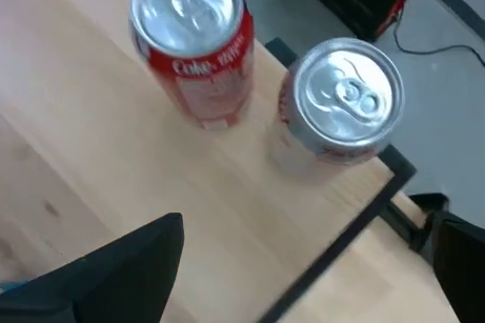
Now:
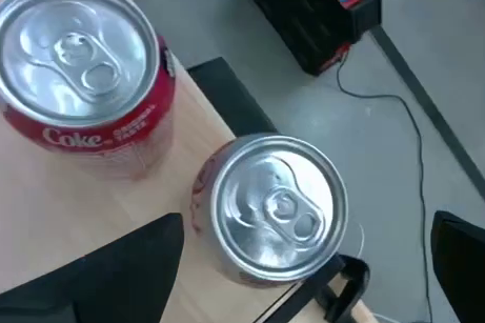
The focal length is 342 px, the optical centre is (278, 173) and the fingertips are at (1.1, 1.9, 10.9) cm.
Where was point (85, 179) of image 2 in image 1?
[191, 128]
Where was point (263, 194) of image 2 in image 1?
[333, 84]
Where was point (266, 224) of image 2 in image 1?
[339, 107]
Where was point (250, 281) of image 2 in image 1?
[332, 153]
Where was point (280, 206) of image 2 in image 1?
[347, 92]
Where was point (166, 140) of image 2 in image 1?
[251, 78]
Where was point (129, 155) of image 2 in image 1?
[228, 83]
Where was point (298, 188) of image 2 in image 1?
[360, 78]
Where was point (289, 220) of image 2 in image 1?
[356, 101]
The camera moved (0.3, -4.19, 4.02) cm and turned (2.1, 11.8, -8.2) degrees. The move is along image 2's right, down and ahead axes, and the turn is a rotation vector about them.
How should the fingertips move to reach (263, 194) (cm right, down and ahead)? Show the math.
Match in image 1: (333, 84)
Lens distortion: small
With the camera's turn undone = (333, 84) rotated by (-2.1, -11.8, 8.2) degrees = (273, 102)
Shift in y = 102 - 194 = -92 px
Pixels from centre = 102 - 173 = -71 px
Depth = (focal length * move down - pixels from centre * move ahead) / shift = (342 * (-4.19) - (-71) * 4.02) / (-92) = (-1432.98 - (-285.42)) / (-92) = -1147.56 / (-92) = 12.5 cm
Right of the camera = (x - centre x) * depth / focal length = (263 - 278) * 12.5 / 342 = -0.5 cm
Down from the camera = (y - centre y) * depth / focal length = (194 - 173) * 12.5 / 342 = 0.8 cm
Offset = (right, down, depth) - fingertips = (-0.5, 0.8, 12.5) - (1.1, 1.9, 10.9) = (-1.6, -1.1, 1.6) cm
Between the fingers? no
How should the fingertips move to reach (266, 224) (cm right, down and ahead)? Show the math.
Match in image 1: (339, 107)
Lens distortion: small
With the camera's turn undone = (339, 107) rotated by (-2.1, -11.8, 8.2) degrees = (276, 125)
Shift in y = 125 - 224 = -99 px
Pixels from centre = 125 - 173 = -48 px
Depth = (focal length * move down - pixels from centre * move ahead) / shift = (342 * (-4.19) - (-48) * 4.02) / (-99) = (-1432.98 - (-192.96)) / (-99) = -1240.02 / (-99) = 12.5 cm
Right of the camera = (x - centre x) * depth / focal length = (266 - 278) * 12.5 / 342 = -0.4 cm
Down from the camera = (y - centre y) * depth / focal length = (224 - 173) * 12.5 / 342 = 1.9 cm
Offset = (right, down, depth) - fingertips = (-0.4, 1.9, 12.5) - (1.1, 1.9, 10.9) = (-1.5, 0.0, 1.6) cm
Between the fingers? maybe
